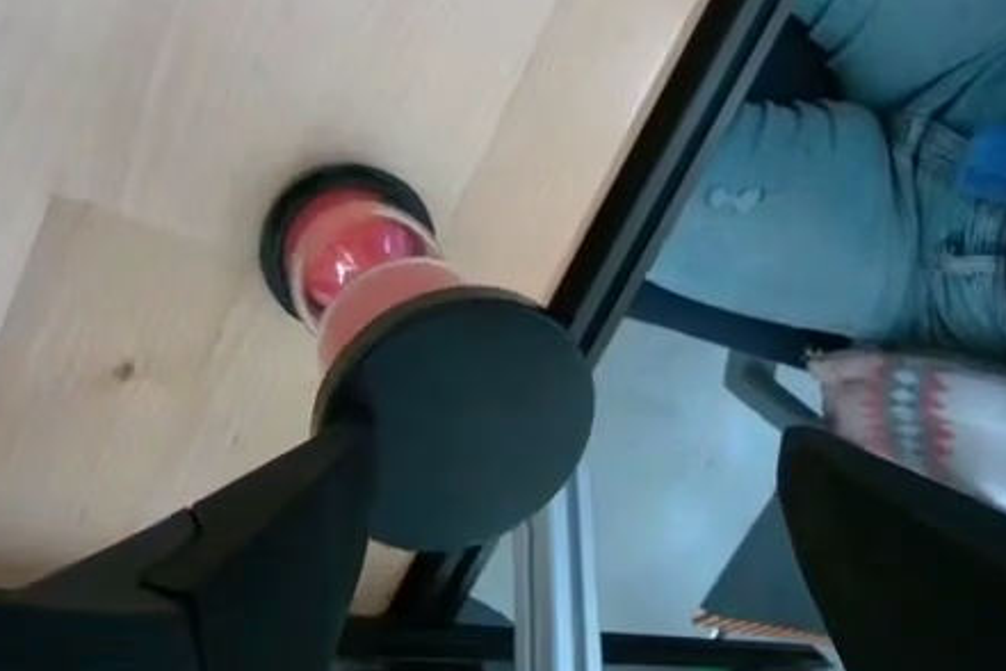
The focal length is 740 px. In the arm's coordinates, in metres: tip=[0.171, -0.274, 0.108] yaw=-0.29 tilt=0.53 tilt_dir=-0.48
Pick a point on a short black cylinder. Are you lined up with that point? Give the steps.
Short black cylinder: at (450, 414)
Where the gripper would land: (522, 406)
Gap right in the image ≈ -0.013 m
Gap up in the image ≈ 0.001 m
Image right, in the arm's axes = (cos(yaw), sin(yaw)) = (cos(-0.29), sin(-0.29)) = (0.958, -0.286)
Image up, in the arm's axes = (-sin(yaw), cos(yaw)) = (0.286, 0.958)
Move = gap right × image right + gap up × image up = -0.013 × (0.958, -0.286) + 0.001 × (0.286, 0.958) = (-0.012, 0.005) m
New position = tip + move = (0.171, -0.274) + (-0.012, 0.005) = (0.159, -0.269) m
Distance to move = √((-0.012)² + 0.005²) = 0.013 m
Lined up (within 0.02 m)? 0.013 < 0.02, so yes
